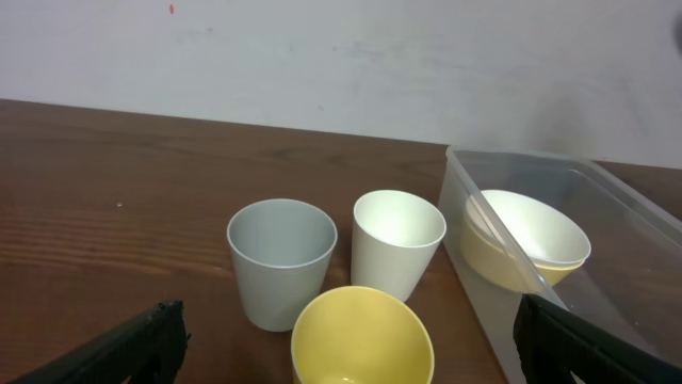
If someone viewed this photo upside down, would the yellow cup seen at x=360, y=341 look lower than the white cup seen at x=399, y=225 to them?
no
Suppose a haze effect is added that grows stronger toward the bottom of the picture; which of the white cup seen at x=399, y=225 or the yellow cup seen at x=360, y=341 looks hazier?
the yellow cup
